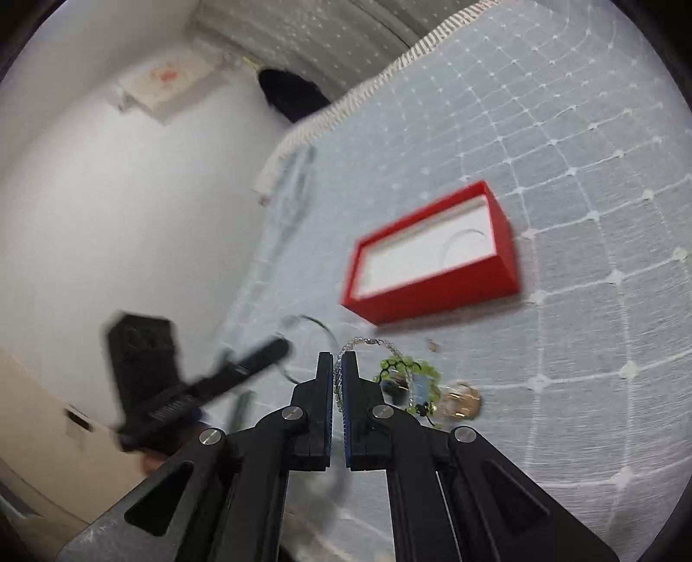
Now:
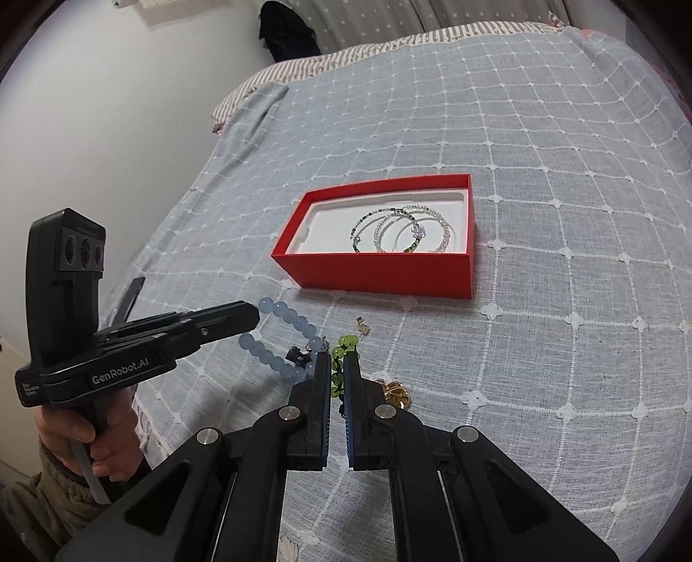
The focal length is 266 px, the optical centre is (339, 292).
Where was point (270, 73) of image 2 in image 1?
[293, 137]
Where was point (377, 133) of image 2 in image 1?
[404, 165]
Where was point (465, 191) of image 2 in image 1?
[484, 196]
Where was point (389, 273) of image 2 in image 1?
[440, 291]
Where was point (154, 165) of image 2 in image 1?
[213, 247]
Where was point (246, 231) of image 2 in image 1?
[316, 288]
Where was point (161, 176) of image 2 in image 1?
[223, 255]
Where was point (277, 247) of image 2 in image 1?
[345, 295]
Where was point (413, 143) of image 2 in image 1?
[436, 164]
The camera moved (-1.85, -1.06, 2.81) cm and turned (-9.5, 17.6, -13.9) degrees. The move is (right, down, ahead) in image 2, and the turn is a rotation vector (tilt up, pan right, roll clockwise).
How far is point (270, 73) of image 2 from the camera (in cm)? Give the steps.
Same point in image 1: (293, 137)
Lens distortion: too large to triangulate
Depth by eye ≈ 80.3 cm
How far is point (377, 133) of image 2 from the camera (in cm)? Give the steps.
Same point in image 1: (404, 165)
Lens distortion: too large to triangulate
Depth by eye ≈ 45.0 cm
